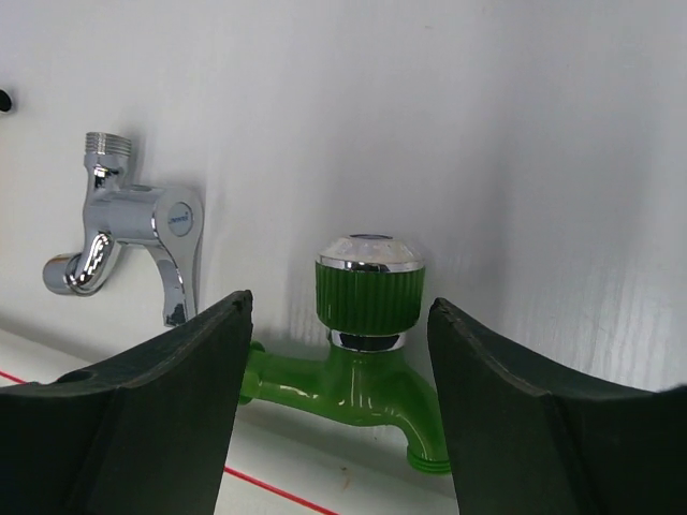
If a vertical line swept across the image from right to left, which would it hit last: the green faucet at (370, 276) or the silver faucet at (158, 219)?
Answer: The silver faucet.
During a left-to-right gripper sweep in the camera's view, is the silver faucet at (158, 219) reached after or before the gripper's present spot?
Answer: Before.
